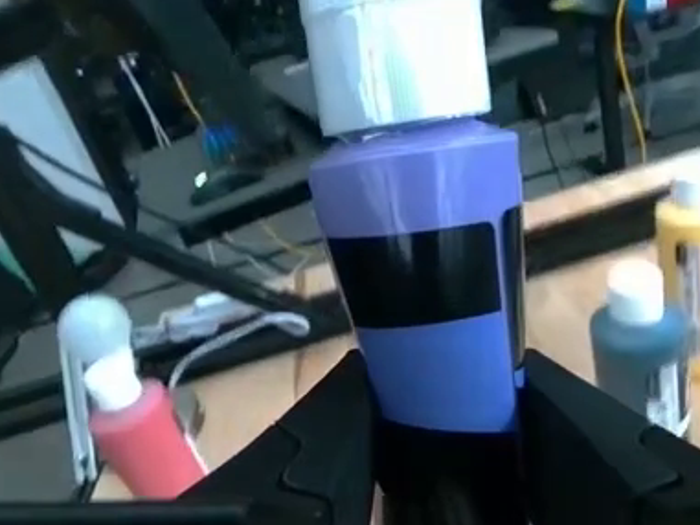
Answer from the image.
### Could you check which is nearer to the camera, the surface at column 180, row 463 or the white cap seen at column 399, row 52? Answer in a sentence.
The white cap seen at column 399, row 52 is closer.

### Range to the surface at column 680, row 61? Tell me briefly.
Somewhere near 3.450m.

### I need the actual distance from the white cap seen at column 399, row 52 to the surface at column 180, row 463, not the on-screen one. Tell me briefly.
0.369m or so.

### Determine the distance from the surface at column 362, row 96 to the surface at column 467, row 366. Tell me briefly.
Somewhere around 0.042m.

